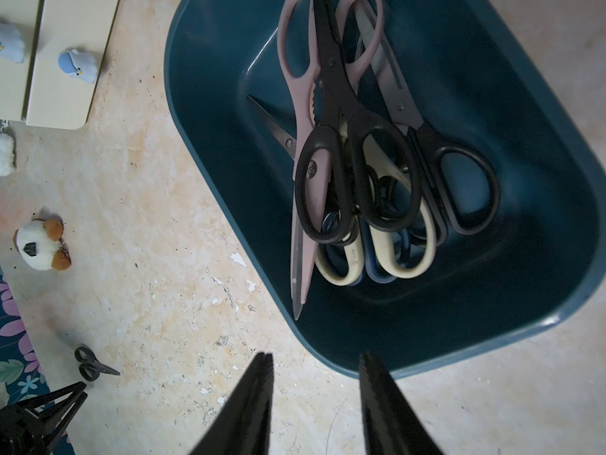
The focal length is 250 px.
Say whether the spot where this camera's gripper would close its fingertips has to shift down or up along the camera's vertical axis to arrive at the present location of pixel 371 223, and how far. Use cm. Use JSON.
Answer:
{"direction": "up", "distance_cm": 5.1}

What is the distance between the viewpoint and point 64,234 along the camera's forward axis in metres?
0.43

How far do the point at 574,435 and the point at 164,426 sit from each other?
475 mm

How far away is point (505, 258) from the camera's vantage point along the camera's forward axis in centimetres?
14.8

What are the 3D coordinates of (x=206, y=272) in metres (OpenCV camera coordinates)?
(-0.109, 0.047, 0.293)

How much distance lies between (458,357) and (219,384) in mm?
290

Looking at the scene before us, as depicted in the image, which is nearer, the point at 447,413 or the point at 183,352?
the point at 447,413

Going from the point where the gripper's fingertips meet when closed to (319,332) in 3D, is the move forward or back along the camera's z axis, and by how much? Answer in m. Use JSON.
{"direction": "forward", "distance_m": 0.074}

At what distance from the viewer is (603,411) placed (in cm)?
15.3

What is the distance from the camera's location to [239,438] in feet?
0.21

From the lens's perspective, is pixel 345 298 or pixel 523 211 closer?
pixel 523 211

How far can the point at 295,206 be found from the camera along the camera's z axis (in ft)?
0.51

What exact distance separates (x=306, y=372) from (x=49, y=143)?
1.580 ft

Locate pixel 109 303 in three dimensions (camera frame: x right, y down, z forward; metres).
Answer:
(-0.298, 0.109, 0.403)

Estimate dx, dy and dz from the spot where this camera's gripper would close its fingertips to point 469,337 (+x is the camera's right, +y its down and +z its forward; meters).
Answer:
(0.078, 0.001, 0.027)

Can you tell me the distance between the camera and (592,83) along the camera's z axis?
0.419ft

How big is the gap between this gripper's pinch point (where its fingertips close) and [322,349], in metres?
0.07

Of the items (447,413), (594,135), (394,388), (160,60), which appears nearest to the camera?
(394,388)

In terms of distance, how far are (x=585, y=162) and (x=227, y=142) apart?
20.1 cm

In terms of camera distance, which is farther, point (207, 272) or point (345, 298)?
point (207, 272)

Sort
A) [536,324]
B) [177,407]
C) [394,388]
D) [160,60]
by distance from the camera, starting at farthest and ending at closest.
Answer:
[177,407], [160,60], [536,324], [394,388]

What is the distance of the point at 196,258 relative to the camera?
29.5 cm

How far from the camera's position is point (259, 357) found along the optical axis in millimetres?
89

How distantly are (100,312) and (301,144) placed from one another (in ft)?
1.47

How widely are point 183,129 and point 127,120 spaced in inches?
7.37

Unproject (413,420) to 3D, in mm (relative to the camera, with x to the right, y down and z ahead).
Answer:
(28, 46, 65)

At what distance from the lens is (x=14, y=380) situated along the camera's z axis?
0.60 meters
